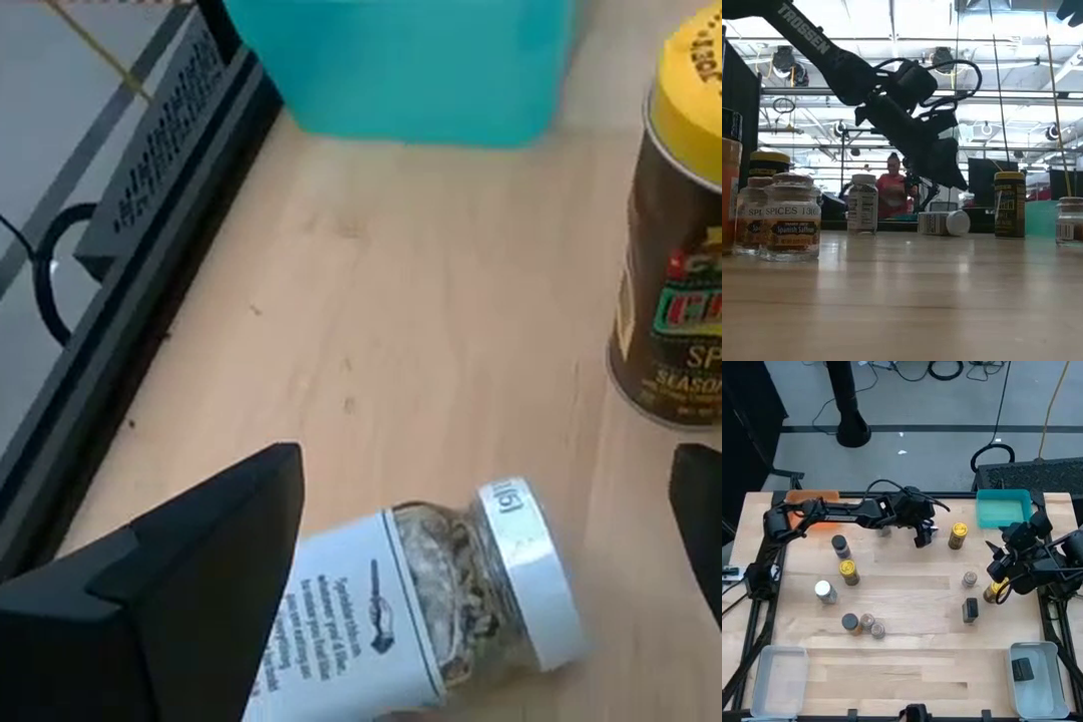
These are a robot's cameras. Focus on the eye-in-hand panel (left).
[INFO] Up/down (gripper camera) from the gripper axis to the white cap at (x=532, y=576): down
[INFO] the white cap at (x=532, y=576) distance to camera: 13.8 centimetres
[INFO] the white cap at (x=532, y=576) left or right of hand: right
